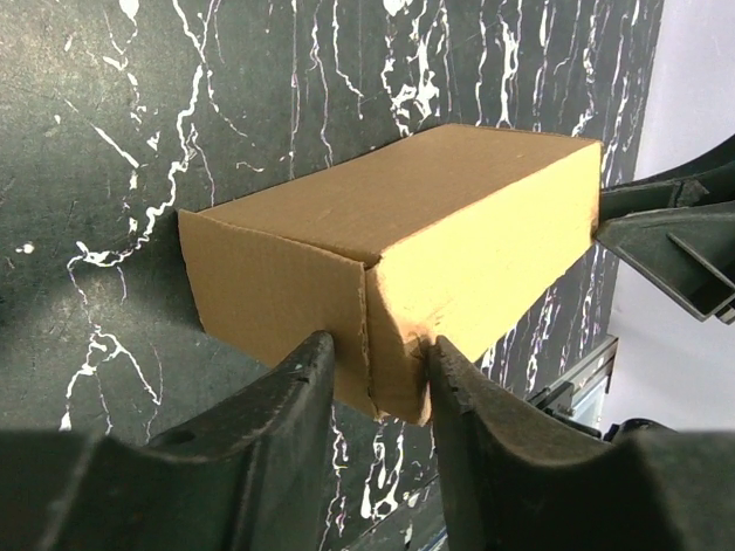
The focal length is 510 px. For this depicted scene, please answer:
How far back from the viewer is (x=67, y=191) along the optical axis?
158 mm

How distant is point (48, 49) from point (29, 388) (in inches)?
4.02

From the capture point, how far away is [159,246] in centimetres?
18.4

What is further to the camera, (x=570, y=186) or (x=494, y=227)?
(x=570, y=186)

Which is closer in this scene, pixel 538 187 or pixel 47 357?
pixel 47 357

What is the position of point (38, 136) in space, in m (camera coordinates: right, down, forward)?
(-0.095, -0.040, 0.149)

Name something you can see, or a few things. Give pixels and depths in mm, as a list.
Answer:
- box (403, 231): 147 mm

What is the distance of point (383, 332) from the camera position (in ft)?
0.46

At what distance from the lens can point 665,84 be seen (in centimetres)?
65.3

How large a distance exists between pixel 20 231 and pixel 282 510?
0.12 meters

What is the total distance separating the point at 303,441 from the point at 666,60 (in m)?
0.75

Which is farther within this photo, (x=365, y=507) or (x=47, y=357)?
(x=365, y=507)

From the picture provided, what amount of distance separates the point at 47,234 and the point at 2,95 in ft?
0.13

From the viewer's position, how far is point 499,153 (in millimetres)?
221

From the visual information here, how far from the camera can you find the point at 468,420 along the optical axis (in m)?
0.09

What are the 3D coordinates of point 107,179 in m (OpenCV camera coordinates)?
(-0.084, -0.031, 0.166)

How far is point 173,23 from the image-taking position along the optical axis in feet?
0.56

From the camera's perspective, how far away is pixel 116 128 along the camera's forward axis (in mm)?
165
